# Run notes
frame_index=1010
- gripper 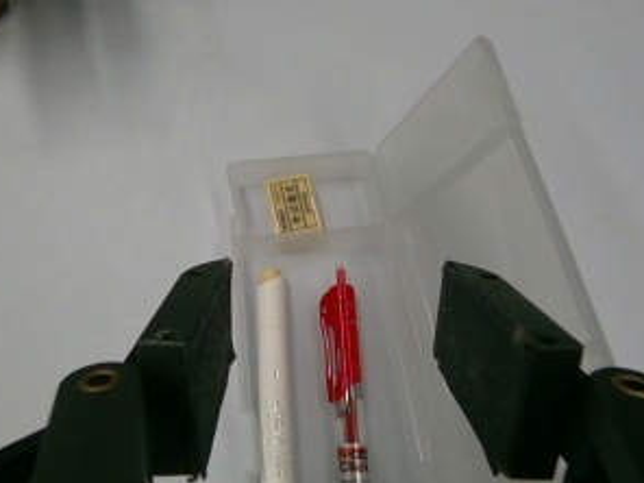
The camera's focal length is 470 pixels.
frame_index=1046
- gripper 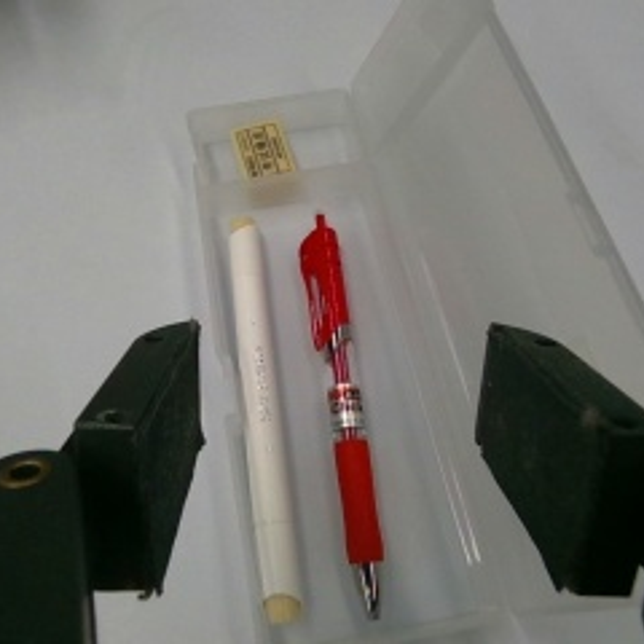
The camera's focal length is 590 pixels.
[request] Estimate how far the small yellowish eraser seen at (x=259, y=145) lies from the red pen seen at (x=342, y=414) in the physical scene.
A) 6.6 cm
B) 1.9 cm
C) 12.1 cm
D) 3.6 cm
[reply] C
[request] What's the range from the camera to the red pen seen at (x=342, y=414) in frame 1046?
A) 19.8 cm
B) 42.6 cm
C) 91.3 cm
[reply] A
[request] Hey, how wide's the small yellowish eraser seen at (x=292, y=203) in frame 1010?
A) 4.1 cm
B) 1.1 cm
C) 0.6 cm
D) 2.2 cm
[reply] D
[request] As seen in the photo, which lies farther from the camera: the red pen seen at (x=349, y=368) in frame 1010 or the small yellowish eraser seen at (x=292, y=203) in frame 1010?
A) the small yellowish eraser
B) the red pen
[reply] A
